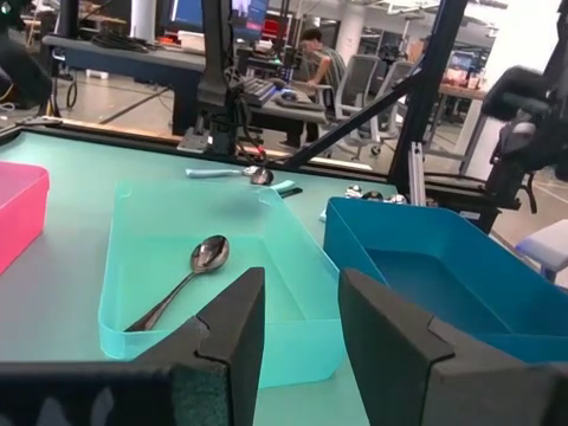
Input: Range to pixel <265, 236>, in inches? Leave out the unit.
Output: 19.2
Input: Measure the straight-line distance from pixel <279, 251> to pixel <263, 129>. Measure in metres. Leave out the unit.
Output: 0.787
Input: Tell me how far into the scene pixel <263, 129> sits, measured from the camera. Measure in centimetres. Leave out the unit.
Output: 117.0
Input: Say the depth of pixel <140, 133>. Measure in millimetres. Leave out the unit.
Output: 784
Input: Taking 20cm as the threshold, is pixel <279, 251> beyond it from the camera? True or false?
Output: true
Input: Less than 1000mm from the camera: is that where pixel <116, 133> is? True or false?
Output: true
